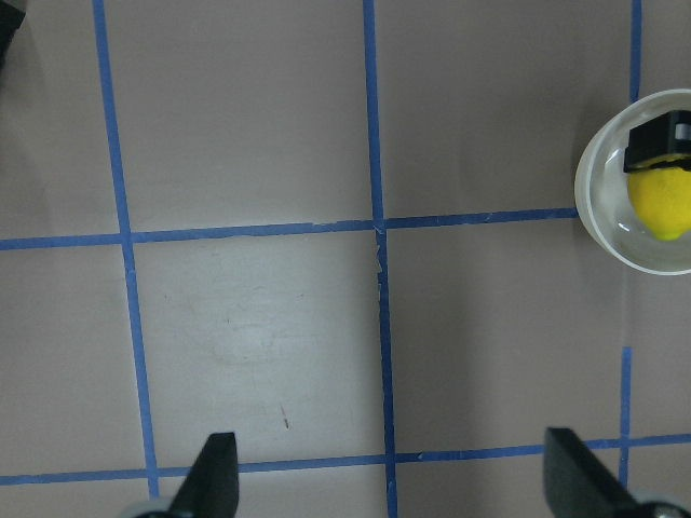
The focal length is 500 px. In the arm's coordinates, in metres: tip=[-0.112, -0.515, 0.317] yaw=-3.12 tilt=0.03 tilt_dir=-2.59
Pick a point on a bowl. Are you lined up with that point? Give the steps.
Bowl: at (610, 220)
Going straight down, the gripper lands at: (354, 288)
Offset right in the image ≈ 0.247 m
Offset up in the image ≈ 0.060 m
Image right, in the arm's axes = (cos(yaw), sin(yaw)) = (cos(-3.12), sin(-3.12)) = (-1.000, -0.022)
Image up, in the arm's axes = (-sin(yaw), cos(yaw)) = (0.022, -1.000)
Move = offset right * image right + offset up * image up = 0.247 * (-1.000, -0.022) + 0.060 * (0.022, -1.000) = (-0.246, -0.065) m
Target = tip + move = (-0.112, -0.515) + (-0.246, -0.065) = (-0.358, -0.580) m
Length of the move = sqrt((-0.246)^2 + (-0.065)^2) = 0.254 m
Lined up (within 0.02 m)? 0.254 >= 0.02, so no
